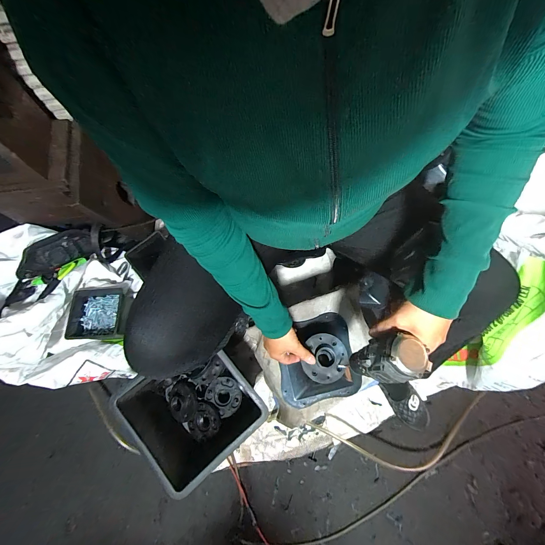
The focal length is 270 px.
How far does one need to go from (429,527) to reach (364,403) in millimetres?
348

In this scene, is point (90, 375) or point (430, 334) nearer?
point (430, 334)

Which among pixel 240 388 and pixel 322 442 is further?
pixel 322 442

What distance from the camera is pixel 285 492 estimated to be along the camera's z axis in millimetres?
761

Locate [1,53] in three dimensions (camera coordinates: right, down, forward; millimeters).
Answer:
(-548, -444, 537)

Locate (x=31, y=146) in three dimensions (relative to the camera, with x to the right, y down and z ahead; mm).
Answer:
(-533, -278, 586)

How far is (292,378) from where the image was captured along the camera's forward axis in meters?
0.587

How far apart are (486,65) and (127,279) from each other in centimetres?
83.9

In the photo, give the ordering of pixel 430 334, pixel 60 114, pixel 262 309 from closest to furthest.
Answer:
pixel 430 334 < pixel 262 309 < pixel 60 114

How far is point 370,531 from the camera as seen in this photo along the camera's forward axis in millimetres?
743

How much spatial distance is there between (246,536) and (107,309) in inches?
29.12

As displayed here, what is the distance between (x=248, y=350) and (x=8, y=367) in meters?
0.603

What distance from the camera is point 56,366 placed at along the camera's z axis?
0.691 metres

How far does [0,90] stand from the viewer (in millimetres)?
513

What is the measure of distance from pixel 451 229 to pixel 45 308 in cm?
81.9

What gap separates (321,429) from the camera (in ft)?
2.616

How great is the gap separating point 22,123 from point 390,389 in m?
1.135

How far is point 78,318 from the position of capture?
0.694 m

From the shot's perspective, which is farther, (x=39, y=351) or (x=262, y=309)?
(x=39, y=351)

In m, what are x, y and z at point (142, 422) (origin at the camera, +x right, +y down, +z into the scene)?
(-0.319, 0.367, 0.650)

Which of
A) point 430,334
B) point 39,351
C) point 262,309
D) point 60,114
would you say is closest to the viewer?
point 430,334

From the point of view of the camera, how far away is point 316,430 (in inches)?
31.58

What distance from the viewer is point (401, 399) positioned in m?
0.773
